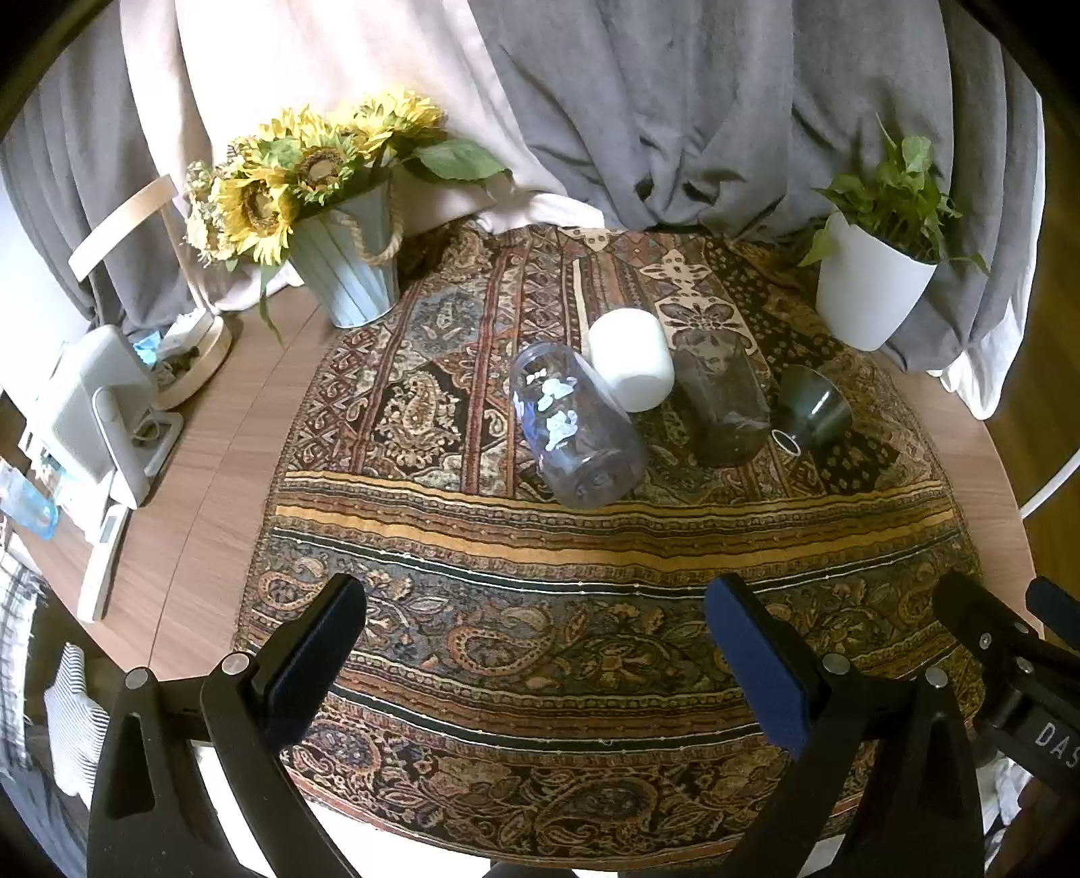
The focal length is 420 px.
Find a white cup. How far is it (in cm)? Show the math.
Position in the image: (628, 342)
Edge pixels: (617, 308), (644, 410)
Span in the image = √((644 − 617)² + (410 − 308)²) = 106 px
Physical span ≈ 8.5 cm
Depth = focal length × physical span ÷ span in the image = 420 × 8.5 ÷ 106 = 33.7 cm
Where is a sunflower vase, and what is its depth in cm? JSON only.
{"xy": [354, 291], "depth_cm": 41.2}
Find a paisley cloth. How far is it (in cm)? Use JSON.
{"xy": [534, 696], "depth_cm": 22.3}
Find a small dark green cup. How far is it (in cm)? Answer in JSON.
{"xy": [811, 412], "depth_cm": 27.4}
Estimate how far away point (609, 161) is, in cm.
38.2
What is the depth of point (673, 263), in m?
0.484
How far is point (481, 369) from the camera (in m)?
0.389
